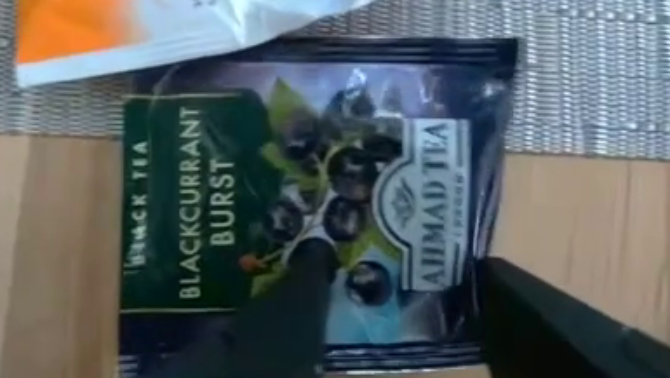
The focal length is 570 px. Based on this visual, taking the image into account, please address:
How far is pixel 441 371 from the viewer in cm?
9.6

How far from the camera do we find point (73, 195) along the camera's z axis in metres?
0.10

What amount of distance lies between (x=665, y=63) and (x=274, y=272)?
7.9 cm

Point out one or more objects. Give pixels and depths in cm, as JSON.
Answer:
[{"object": "mat", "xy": [625, 9], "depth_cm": 9.8}]

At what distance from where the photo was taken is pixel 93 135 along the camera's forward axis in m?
0.10

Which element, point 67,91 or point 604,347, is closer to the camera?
point 604,347

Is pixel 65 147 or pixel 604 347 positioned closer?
pixel 604 347

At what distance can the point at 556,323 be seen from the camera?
76mm

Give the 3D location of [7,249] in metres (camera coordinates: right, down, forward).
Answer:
(-0.053, 0.010, 0.094)

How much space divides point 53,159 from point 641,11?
105 millimetres

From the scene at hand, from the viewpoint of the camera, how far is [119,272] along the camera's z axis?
9.6 cm

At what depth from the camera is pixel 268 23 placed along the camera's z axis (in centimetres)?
9.6

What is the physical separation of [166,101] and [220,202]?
0.062 ft

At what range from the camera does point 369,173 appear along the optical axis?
0.10 metres

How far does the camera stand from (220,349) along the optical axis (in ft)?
0.23

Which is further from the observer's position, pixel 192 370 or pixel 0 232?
pixel 0 232

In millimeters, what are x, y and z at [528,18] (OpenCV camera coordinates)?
(34, -30, 98)

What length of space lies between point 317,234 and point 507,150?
0.120 feet
